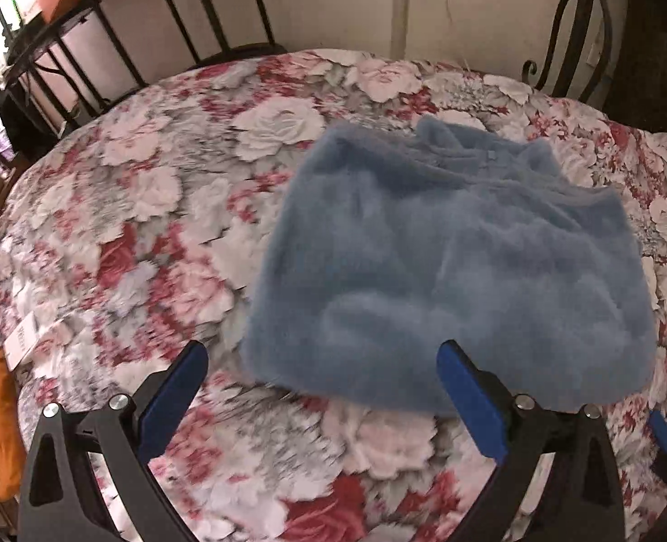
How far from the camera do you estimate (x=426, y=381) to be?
6.64 inches

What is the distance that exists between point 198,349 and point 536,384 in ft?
0.722

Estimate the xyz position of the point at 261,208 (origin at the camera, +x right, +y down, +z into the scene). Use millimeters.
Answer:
(-64, -56, 239)

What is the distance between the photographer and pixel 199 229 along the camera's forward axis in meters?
0.232

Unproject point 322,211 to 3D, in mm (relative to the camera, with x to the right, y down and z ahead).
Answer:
(-8, -42, 193)

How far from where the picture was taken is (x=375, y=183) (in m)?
0.200

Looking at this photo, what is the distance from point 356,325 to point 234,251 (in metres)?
0.121

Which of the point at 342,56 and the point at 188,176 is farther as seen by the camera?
the point at 342,56

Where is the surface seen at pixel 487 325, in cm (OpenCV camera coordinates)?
(10.3, 3.6, 16.6)

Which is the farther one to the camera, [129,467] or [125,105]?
[125,105]

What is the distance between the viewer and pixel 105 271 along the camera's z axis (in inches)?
8.93

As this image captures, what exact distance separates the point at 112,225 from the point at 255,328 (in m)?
0.220

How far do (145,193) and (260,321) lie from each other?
20.3cm

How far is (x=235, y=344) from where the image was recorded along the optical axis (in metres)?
0.204

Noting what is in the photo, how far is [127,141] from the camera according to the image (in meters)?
0.261

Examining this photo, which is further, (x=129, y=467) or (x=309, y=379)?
(x=309, y=379)

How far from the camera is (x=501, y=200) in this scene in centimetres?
18.8

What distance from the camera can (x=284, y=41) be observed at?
54.7 centimetres

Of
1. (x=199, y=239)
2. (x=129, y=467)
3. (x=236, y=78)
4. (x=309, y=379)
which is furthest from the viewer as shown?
(x=236, y=78)

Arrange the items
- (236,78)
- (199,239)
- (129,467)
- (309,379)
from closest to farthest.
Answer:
1. (129,467)
2. (309,379)
3. (199,239)
4. (236,78)

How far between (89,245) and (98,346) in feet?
0.396

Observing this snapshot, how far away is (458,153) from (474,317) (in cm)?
13.6

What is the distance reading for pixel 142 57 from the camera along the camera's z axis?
0.522 m
